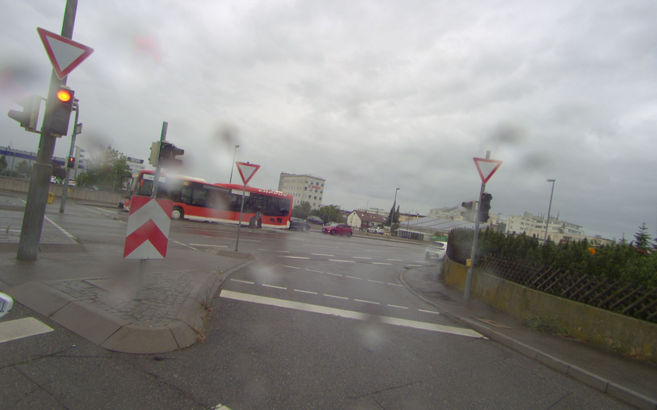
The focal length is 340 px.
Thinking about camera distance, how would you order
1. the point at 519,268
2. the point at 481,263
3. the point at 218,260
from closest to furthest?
the point at 519,268
the point at 218,260
the point at 481,263

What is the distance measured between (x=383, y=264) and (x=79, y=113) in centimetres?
1421

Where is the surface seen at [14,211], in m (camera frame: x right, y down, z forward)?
(-13.75, -0.13, 14.74)

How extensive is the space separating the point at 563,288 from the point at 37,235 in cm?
1035

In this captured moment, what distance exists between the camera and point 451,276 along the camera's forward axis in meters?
12.5

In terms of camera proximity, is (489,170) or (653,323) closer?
(653,323)

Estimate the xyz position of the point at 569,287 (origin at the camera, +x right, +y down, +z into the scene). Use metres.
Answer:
(5.00, 1.47, 7.03)

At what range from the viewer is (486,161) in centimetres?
983

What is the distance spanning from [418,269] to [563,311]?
1072cm

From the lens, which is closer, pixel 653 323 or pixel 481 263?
pixel 653 323

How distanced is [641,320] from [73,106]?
425 inches

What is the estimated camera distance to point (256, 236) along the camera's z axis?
20839 millimetres

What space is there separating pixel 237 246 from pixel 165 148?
6.65 metres

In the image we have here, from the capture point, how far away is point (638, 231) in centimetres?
3237

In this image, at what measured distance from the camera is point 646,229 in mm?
32146

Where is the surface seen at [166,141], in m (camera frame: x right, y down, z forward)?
(-3.91, -1.67, 8.08)

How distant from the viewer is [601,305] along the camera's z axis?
639 cm

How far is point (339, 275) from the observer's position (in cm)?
1082

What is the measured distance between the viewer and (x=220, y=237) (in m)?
4.49

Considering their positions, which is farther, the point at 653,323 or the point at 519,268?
the point at 519,268

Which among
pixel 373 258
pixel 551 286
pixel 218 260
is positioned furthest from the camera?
pixel 373 258

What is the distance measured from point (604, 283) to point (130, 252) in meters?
10.6

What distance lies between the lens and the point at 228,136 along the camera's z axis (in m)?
11.0
